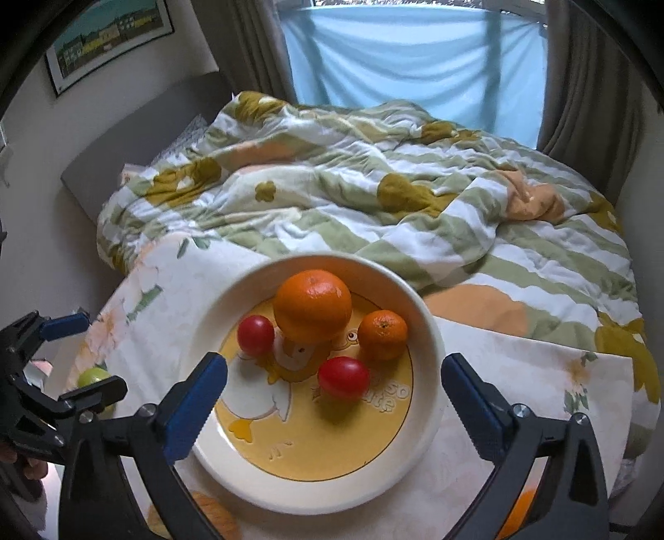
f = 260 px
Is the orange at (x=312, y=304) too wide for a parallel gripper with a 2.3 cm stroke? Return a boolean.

True

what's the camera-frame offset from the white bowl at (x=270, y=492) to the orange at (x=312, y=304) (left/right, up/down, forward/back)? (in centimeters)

right: 2.6, then up: 12.0, then forward: 5.2

